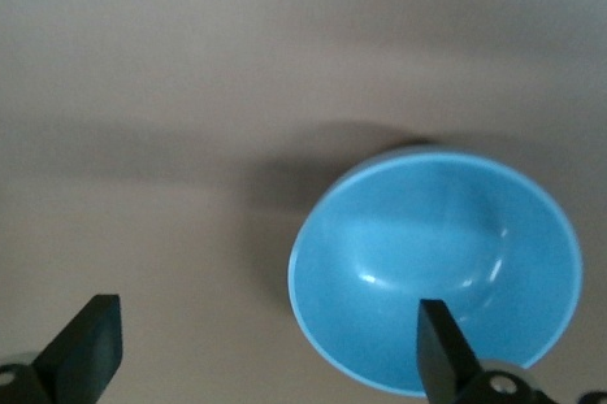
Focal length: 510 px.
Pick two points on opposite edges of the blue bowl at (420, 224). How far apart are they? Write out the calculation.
Actual span ≈ 13.3 cm
Edge pixels: (293, 305), (573, 228)
Span in the image = √((573 - 293)² + (305 - 228)²) = 290 px
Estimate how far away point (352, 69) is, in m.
0.261
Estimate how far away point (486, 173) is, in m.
0.255
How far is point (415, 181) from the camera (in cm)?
27.4
